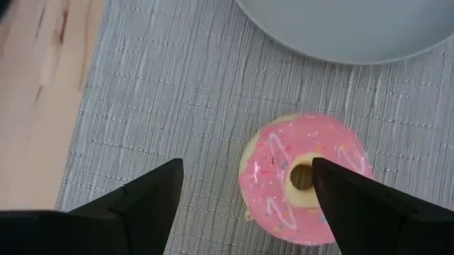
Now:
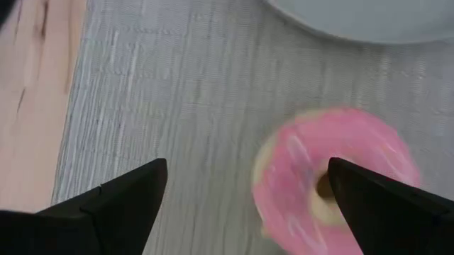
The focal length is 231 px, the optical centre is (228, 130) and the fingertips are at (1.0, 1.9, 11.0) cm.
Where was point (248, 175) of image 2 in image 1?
[236, 167]
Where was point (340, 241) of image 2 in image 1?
[308, 222]
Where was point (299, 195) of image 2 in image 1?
[276, 184]
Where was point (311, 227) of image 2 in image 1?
[285, 210]
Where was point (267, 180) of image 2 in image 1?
[250, 170]
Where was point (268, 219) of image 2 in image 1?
[250, 203]
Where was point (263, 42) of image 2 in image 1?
[253, 57]
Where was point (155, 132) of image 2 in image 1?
[158, 128]
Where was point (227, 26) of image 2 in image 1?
[222, 41]
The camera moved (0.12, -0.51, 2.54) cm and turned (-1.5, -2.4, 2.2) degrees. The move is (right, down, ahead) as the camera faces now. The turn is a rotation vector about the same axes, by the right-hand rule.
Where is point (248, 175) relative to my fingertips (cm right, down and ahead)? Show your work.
Same point in image 1: (236, 167)
Lens distortion: small
Corrected for the turn = (236, 167) rotated by (1.5, 2.4, -2.2) degrees = (247, 160)
Parallax in y = 160 − 175 = -15 px
Pixels from centre = 160 − 130 = 30 px
Depth = (focal length × move down − pixels from centre × move ahead) / parallax = (231 × (-0.51) − 30 × 2.54) / (-15) = (-117.81 − 76.2) / (-15) = -194.01 / (-15) = 12.9 cm
Right of the camera = (x − centre x) × depth / focal length = (248 − 228) × 12.9 / 231 = 1.1 cm
Down from the camera = (y − centre y) × depth / focal length = (175 − 130) × 12.9 / 231 = 2.5 cm
Offset = (right, down, depth) − fingertips = (1.1, 2.5, 12.9) − (1.0, 1.9, 11.0) = (0.1, 0.6, 1.9) cm
Between the fingers? no
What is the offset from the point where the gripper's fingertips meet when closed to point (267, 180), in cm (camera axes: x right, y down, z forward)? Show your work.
Same point in image 1: (250, 170)
Lens distortion: small
Corrected for the turn = (250, 170) rotated by (1.5, 2.4, -2.2) degrees = (261, 163)
Parallax in y = 163 − 180 = -17 px
Pixels from centre = 163 − 130 = 33 px
Depth = (focal length × move down − pixels from centre × move ahead) / parallax = (231 × (-0.51) − 33 × 2.54) / (-17) = (-117.81 − 83.82) / (-17) = -201.63 / (-17) = 11.9 cm
Right of the camera = (x − centre x) × depth / focal length = (267 − 228) × 11.9 / 231 = 2.0 cm
Down from the camera = (y − centre y) × depth / focal length = (180 − 130) × 11.9 / 231 = 2.6 cm
Offset = (right, down, depth) − fingertips = (2.0, 2.6, 11.9) − (1.0, 1.9, 11.0) = (1.0, 0.7, 0.9) cm
Between the fingers? maybe
